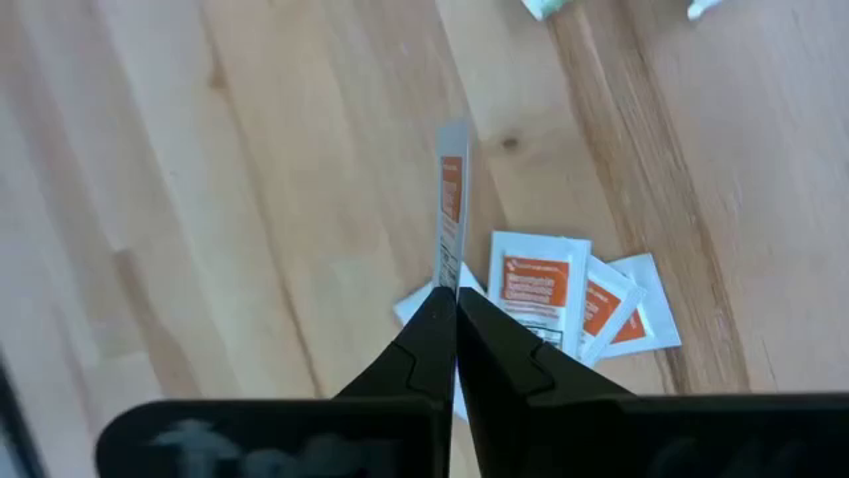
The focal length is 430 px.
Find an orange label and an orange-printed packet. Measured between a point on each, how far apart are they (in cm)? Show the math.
Orange label: pixel (602, 303), depth ~ 14.3 cm
Orange-printed packet: pixel (537, 263), depth ~ 14.8 cm
Difference in the image plane ~ 2.4 cm
Depth difference = 14.8 - 14.3 = 0.5 cm
Straight-line distance = sqrt(difference in the image plane**2 + depth difference**2) = sqrt(2.4**2 + 0.5**2) = 2.5 cm
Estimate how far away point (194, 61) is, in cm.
17.4
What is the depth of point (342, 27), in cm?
15.6
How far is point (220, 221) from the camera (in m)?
0.182
